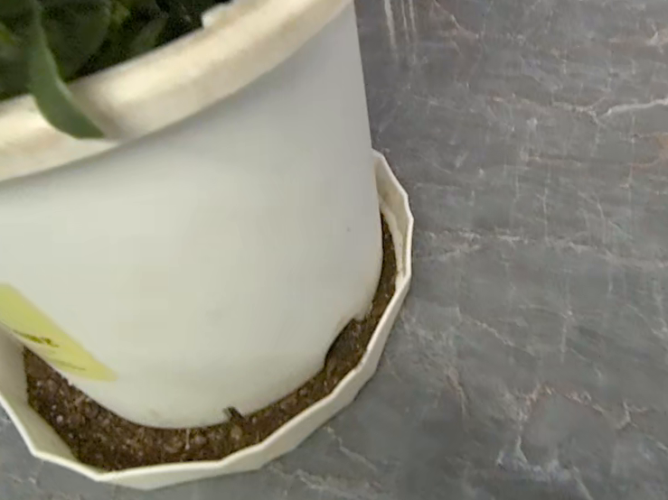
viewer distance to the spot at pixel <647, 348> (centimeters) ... 21
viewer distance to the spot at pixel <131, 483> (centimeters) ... 22
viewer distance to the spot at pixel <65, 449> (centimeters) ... 24
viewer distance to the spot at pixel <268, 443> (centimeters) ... 21
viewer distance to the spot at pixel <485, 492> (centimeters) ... 20
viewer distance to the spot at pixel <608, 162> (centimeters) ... 27
